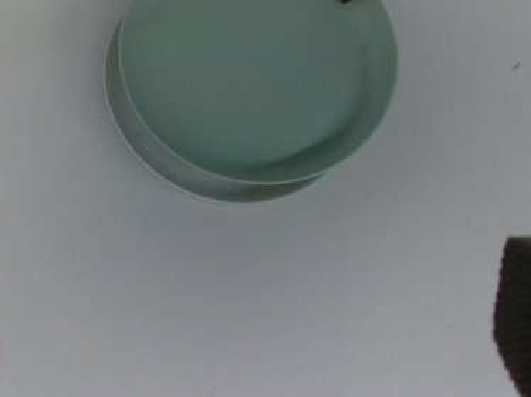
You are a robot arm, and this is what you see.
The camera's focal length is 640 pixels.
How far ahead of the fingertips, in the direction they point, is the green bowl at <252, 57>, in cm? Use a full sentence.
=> The forward distance from the fingertips along the gripper's pointing direction to the green bowl at <252, 57> is 37.7cm.
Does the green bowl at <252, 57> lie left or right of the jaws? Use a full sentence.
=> In this image, the green bowl at <252, 57> sits on the gripper's right.
